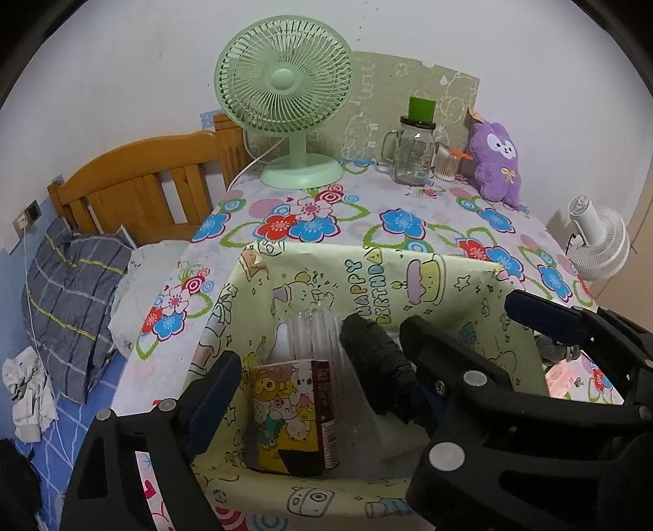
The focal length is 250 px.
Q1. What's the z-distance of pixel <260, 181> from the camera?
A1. 47.7 cm

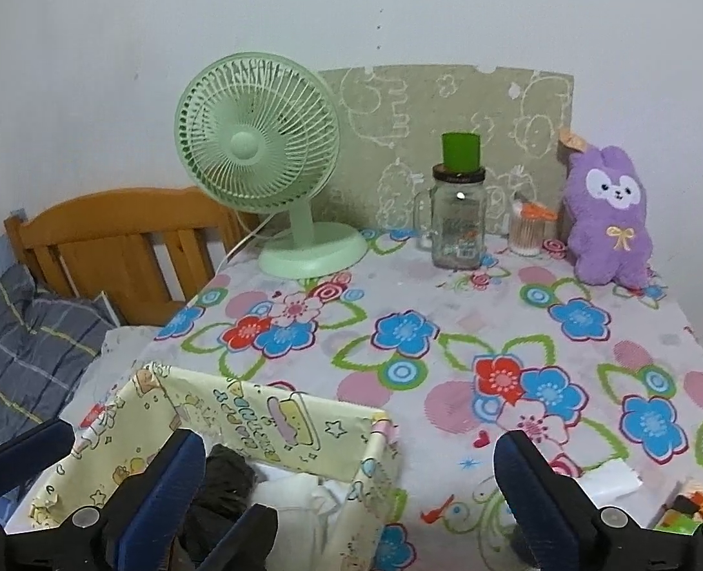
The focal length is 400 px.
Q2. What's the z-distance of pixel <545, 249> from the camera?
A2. 58.9 cm

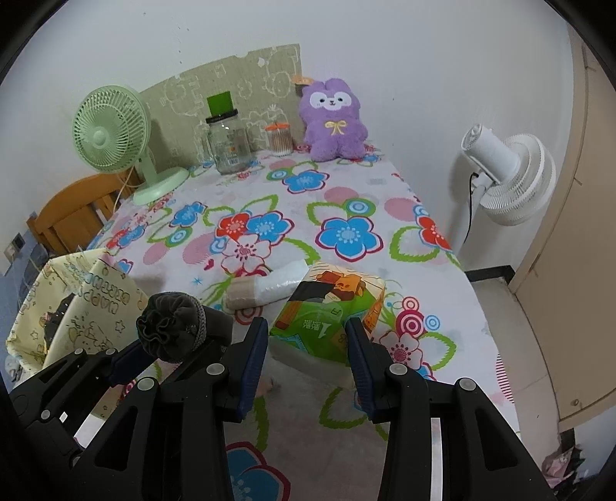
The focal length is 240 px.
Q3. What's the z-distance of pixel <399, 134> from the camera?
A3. 55.3 cm

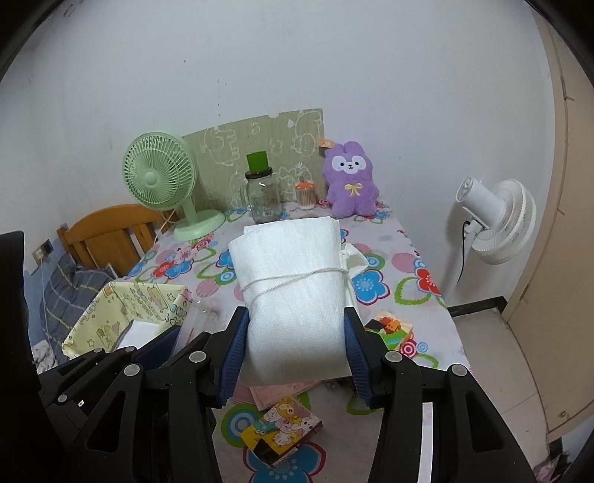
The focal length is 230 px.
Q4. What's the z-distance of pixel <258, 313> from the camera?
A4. 10.6 cm

